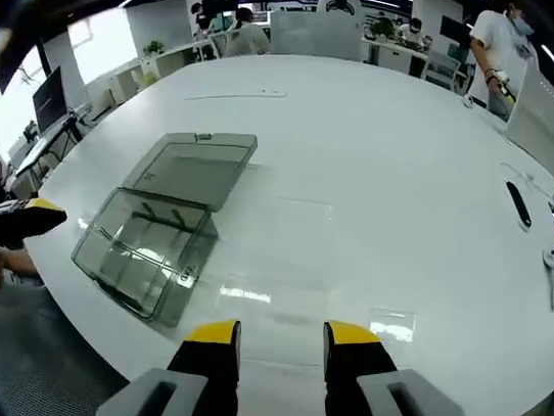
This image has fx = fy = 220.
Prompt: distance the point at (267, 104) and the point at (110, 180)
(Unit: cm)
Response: Roughly 36.2 cm

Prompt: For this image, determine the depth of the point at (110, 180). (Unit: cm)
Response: Roughly 32.4 cm

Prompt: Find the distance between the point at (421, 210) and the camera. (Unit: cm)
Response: Roughly 23.3 cm

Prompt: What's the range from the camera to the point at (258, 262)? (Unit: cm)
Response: Roughly 20.6 cm

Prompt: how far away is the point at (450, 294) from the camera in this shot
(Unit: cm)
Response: Roughly 15.9 cm

